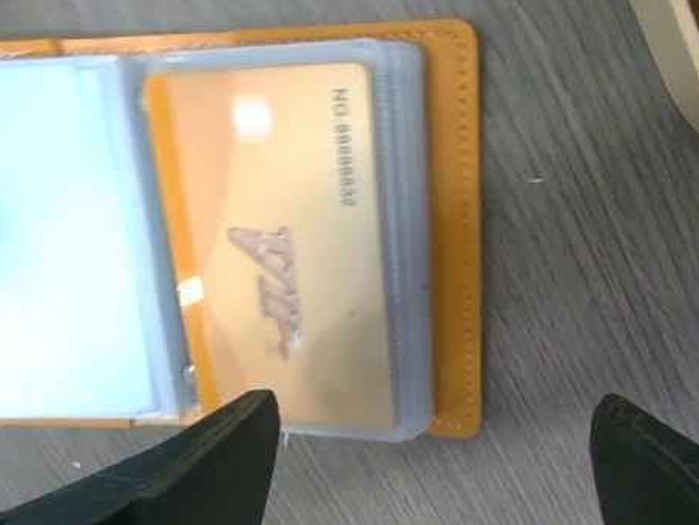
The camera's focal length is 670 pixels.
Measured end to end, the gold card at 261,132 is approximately eighty-one millimetres.
